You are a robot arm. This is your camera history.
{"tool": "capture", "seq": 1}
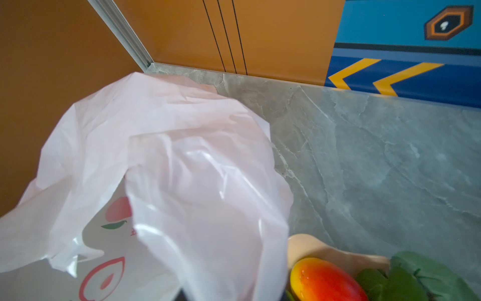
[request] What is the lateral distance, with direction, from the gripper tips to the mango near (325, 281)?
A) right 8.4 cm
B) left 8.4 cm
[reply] A
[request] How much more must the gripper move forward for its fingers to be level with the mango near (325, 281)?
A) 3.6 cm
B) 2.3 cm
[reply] B
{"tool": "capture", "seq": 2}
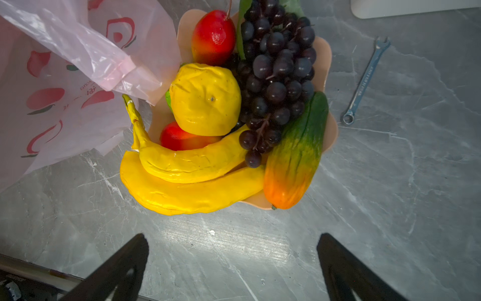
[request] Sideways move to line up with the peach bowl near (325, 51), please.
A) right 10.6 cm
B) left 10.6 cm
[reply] A
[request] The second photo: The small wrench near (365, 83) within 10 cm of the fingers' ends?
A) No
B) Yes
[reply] A
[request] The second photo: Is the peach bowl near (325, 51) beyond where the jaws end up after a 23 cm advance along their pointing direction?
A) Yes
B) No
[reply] B
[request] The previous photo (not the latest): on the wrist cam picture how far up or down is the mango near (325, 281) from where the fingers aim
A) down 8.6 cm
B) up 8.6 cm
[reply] A
